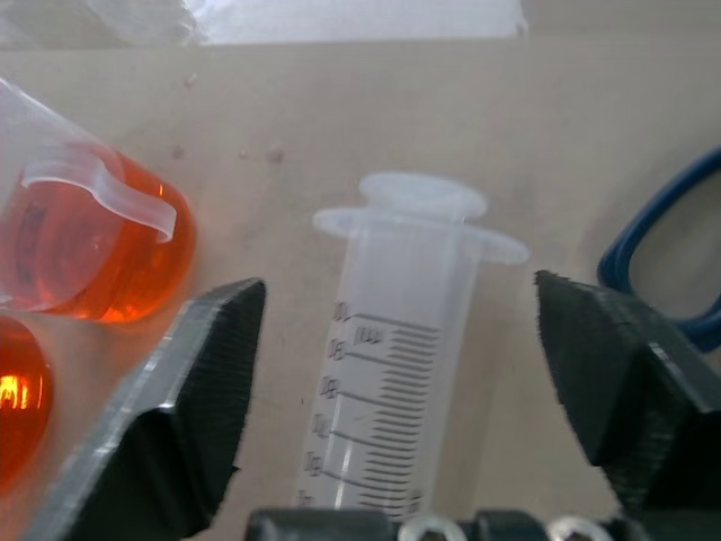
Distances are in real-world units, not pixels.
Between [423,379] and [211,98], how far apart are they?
143 mm

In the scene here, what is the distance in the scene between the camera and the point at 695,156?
0.12 m

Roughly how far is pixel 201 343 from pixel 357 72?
12.8cm

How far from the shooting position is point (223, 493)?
0.07m

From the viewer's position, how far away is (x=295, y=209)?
6.12 inches

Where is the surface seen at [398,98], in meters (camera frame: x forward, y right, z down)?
(0.153, 0.015, -0.059)

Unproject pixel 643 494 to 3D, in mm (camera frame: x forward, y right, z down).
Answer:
(65, 43, 33)

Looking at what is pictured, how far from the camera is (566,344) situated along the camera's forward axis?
0.09 m

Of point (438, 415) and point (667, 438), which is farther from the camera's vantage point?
point (438, 415)

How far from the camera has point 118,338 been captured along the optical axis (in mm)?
165

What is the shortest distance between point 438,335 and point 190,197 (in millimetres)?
111

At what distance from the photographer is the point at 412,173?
0.14 m

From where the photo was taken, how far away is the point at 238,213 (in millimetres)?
163

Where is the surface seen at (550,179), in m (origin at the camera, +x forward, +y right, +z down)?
(0.127, 0.056, -0.026)

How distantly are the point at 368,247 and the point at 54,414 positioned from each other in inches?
5.44

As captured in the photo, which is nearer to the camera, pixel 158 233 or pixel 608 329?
pixel 608 329

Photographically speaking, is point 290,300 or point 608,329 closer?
point 608,329

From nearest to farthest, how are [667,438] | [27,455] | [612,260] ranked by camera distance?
[667,438], [612,260], [27,455]

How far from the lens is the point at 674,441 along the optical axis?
0.197 ft

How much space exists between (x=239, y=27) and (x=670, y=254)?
18.4 centimetres

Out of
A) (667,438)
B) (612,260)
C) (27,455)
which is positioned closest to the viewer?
(667,438)

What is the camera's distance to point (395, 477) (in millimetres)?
111

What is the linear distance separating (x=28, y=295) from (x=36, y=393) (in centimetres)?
5.0
